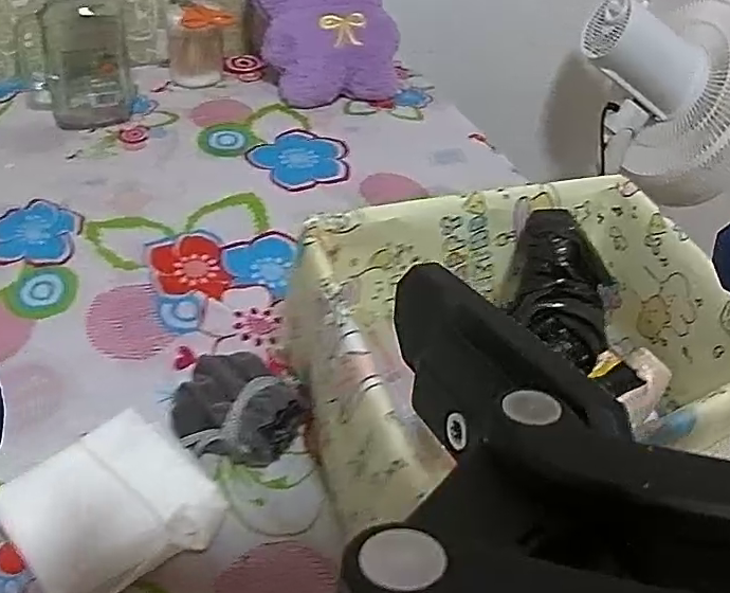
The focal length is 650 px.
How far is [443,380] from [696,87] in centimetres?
78.9

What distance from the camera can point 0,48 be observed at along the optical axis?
568mm

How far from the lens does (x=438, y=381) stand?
90 millimetres

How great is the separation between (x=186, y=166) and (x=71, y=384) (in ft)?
0.75

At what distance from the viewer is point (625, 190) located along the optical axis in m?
0.35

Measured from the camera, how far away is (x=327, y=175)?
19.81 inches

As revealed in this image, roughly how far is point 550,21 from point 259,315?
65.9 centimetres

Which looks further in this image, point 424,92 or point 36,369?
point 424,92

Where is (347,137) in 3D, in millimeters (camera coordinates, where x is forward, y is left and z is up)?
(552, 14, 137)

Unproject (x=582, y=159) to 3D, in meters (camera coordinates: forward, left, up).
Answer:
(1.013, -0.363, 0.210)

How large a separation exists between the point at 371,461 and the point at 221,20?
0.46 metres

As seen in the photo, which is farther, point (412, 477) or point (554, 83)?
point (554, 83)

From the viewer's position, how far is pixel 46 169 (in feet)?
1.55

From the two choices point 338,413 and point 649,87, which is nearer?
point 338,413

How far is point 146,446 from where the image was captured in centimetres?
27.4

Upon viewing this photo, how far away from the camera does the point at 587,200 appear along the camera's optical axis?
34.7cm

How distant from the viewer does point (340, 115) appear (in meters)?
0.58

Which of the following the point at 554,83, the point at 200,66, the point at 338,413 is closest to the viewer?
the point at 338,413

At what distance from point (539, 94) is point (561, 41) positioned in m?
0.09

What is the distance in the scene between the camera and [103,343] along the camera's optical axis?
351 mm

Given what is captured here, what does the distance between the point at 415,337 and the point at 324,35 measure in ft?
1.68

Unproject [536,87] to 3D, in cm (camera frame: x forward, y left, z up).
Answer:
(88.0, -25.5, 28.8)

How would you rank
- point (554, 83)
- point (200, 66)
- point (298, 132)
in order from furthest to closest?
point (554, 83), point (200, 66), point (298, 132)
